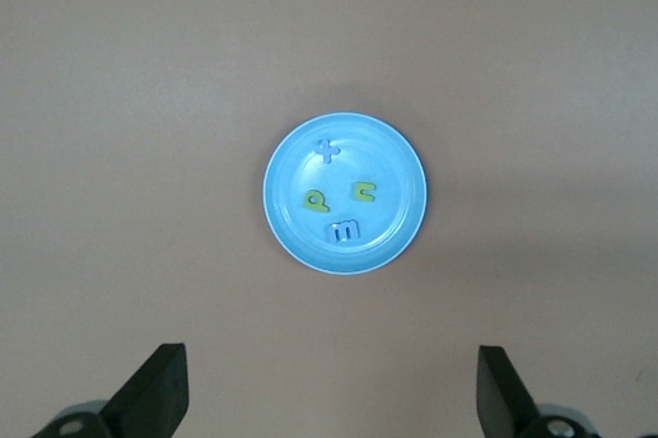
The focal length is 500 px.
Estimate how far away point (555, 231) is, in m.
0.638
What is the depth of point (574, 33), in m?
0.613
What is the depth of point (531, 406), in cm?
11.6
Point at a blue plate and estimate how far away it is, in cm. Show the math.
Pixel: (346, 182)
Edge pixels: (264, 194), (425, 194)
Apparent size = 425 - 264 = 161 px
Real size: about 19.8 cm
Distance = focal length * real size / apparent size = 500 * 19.8 / 161 = 61.5 cm
